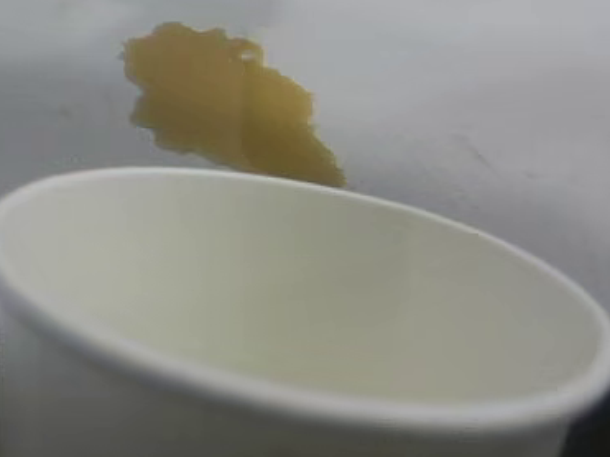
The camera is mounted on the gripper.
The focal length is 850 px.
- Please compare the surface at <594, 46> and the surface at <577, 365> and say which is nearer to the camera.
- The surface at <577, 365>.
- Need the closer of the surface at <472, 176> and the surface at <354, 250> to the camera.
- The surface at <354, 250>.
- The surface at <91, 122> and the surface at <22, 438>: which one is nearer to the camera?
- The surface at <22, 438>.
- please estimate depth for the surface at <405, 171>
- Around 24.6 cm.
